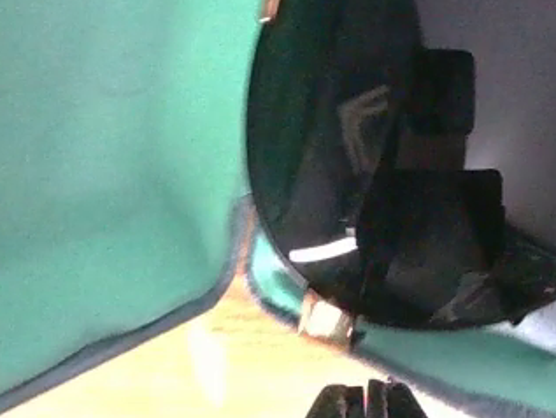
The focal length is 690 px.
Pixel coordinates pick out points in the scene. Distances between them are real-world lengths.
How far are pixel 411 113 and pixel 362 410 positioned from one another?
0.134 feet

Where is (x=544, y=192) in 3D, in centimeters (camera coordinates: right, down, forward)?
(3.6, -0.2, 9.0)

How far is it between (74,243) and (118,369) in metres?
0.076

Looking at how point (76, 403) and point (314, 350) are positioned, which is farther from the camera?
point (76, 403)

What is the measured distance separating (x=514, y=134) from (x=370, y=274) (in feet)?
0.098

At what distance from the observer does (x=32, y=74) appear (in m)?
0.090

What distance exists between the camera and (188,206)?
11.7 centimetres

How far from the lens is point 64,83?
95mm

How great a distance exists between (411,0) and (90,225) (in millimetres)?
57

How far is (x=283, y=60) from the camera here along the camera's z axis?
0.102m

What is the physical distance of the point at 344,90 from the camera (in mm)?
99

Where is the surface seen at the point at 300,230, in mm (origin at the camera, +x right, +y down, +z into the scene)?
(4, 3, 106)

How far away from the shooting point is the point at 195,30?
0.352ft

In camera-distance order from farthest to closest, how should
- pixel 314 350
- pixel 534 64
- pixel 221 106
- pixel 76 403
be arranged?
pixel 76 403 > pixel 314 350 > pixel 221 106 > pixel 534 64

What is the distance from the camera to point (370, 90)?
3.85 inches

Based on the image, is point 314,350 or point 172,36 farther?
point 314,350

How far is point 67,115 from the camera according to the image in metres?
0.097
